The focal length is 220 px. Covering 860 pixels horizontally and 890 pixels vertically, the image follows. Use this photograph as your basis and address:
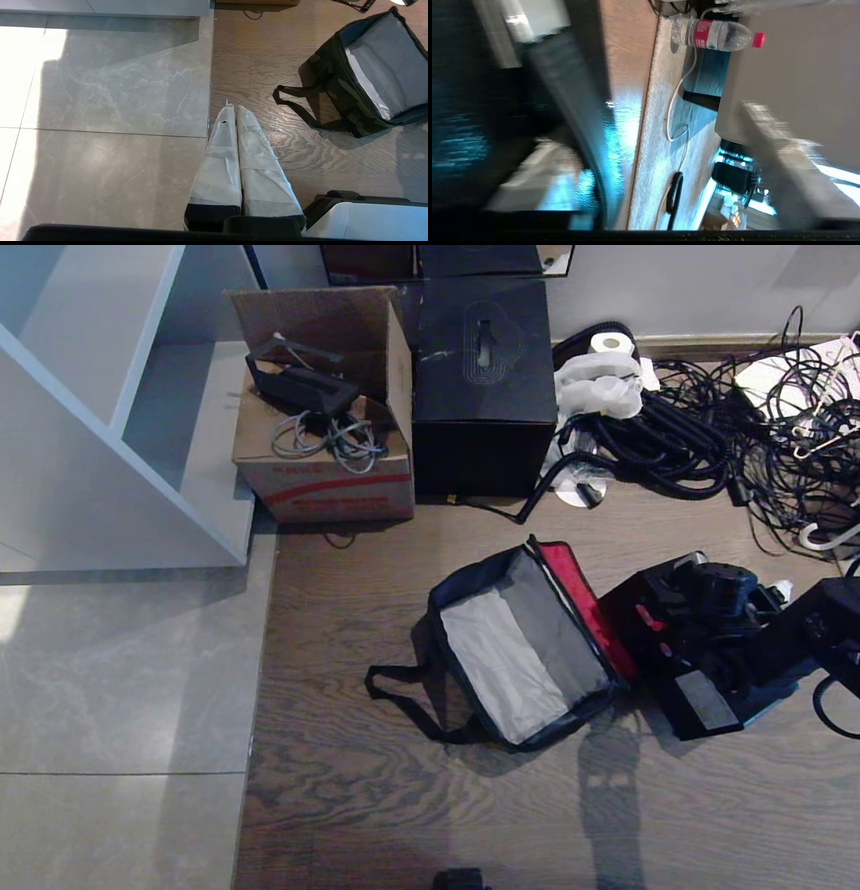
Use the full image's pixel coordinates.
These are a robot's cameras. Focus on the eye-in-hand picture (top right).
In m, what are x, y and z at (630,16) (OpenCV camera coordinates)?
(-0.020, -0.144, 0.296)

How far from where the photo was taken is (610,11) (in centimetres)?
26.2

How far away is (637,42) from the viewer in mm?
330

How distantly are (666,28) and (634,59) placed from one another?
10.1 cm

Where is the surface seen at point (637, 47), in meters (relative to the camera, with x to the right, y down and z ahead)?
(-0.011, -0.114, 0.333)

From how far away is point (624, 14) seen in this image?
11.24 inches

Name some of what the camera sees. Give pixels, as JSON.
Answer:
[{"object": "clear plastic bottle", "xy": [716, 33]}]

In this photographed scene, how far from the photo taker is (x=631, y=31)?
30.9 centimetres

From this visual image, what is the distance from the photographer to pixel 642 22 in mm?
325

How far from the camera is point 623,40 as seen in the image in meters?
0.30

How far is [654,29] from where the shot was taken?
35.9cm

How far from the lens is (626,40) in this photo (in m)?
0.30
